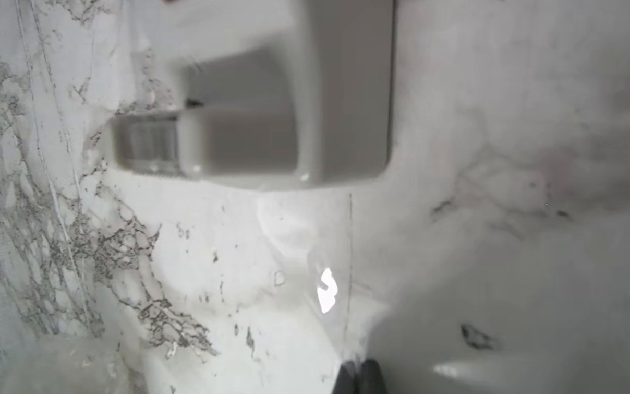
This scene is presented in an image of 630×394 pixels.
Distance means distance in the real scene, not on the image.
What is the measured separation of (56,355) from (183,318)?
0.09m

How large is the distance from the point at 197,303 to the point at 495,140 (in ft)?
0.43

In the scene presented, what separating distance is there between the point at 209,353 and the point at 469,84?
140mm

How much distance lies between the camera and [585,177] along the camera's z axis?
57mm

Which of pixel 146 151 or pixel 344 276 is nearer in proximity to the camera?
pixel 146 151

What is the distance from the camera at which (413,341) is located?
8.7cm

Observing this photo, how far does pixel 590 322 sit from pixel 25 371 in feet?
0.79

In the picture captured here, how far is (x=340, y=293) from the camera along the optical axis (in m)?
0.10

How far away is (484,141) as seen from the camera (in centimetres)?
6.8

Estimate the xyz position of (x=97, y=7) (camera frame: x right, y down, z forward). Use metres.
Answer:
(-0.102, -0.085, 0.181)

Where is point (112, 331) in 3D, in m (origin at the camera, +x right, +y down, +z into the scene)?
(-0.116, 0.073, 0.225)

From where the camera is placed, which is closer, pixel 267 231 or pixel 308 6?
pixel 308 6

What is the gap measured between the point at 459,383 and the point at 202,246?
0.10 metres

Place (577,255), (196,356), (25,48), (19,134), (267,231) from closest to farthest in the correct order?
(577,255), (267,231), (196,356), (25,48), (19,134)

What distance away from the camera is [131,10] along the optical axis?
15.9cm

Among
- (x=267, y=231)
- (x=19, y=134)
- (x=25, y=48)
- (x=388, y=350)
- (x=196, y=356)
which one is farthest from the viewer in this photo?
(x=19, y=134)

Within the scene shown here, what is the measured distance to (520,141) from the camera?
0.207 feet

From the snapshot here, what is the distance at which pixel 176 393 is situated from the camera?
18.0 cm

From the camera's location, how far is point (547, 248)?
6.3cm

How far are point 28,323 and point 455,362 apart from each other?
1.360 feet

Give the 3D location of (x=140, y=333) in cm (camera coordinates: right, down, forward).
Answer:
(-8.9, 6.6, 19.8)

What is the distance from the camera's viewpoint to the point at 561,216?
2.37 inches
